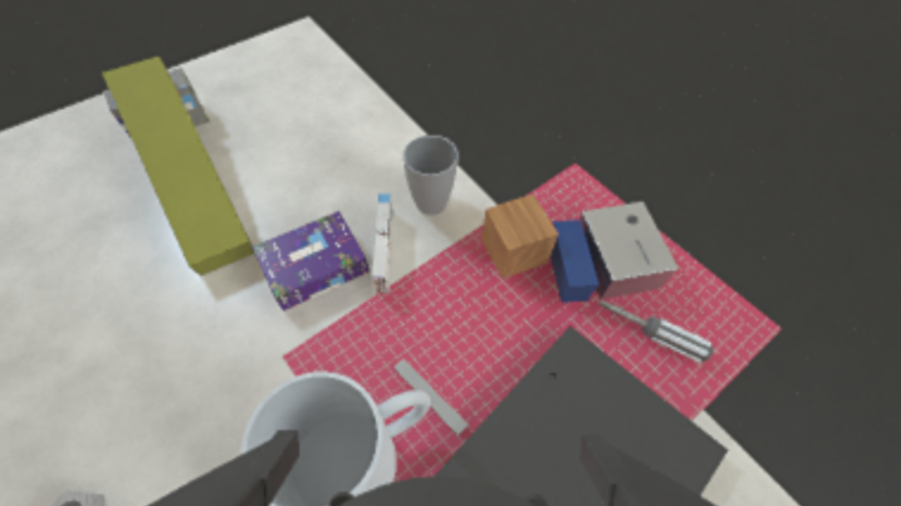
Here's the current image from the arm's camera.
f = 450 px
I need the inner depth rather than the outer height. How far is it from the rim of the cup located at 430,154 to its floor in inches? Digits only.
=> 3
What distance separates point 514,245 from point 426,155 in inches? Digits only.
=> 5
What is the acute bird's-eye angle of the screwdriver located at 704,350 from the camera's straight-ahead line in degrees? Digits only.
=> 63
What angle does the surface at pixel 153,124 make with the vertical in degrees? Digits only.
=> 76
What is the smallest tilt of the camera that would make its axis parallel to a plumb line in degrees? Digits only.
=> 33
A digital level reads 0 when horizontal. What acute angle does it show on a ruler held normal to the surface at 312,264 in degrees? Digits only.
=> 89
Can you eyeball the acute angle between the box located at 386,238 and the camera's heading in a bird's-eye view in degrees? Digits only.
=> 3
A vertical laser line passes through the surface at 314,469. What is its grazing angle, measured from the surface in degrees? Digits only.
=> 90
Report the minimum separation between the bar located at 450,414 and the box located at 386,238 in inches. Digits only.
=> 3
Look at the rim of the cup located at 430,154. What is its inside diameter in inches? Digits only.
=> 2
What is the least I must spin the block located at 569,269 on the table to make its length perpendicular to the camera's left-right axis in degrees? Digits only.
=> 7
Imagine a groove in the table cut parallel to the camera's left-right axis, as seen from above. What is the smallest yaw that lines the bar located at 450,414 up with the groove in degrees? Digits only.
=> 45
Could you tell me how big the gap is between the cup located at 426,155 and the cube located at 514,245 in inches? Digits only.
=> 2
